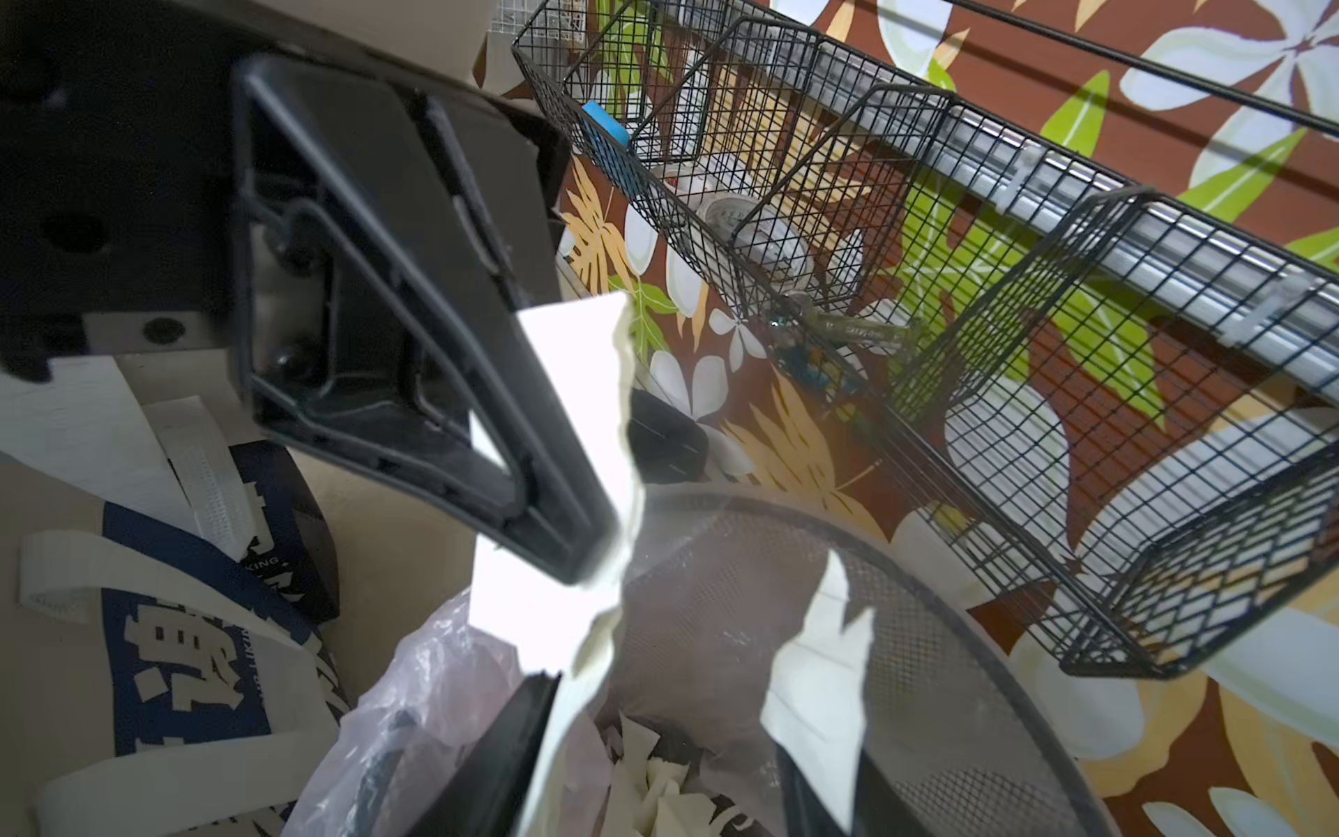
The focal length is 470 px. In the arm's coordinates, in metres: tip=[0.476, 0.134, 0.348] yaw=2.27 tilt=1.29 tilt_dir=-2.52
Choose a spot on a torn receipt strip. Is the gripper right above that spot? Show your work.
Torn receipt strip: pixel (603, 405)
Spot straight below the gripper: (581, 819)
Gap right in the picture ≈ -0.023 m (as if seen from straight overhead; perspective puts the point's pixel right of the landing spot)
Gap up in the picture ≈ 0.016 m
Picture right, in the arm's axes = (cos(yaw), sin(yaw)) = (cos(2.27), sin(2.27)) = (-0.644, 0.765)
Picture up, in the arm's axes = (-sin(yaw), cos(yaw)) = (-0.765, -0.644)
Move = gap right × picture right + gap up × picture up = -0.023 × (-0.644, 0.765) + 0.016 × (-0.765, -0.644) = (0.003, -0.028) m
New position = tip + move = (0.476, 0.134) + (0.003, -0.028) = (0.479, 0.106) m
Distance to move = √(0.003² + (-0.028)²) = 0.028 m
Lined up (within 0.02 m)? 0.028 ≥ 0.02, so no
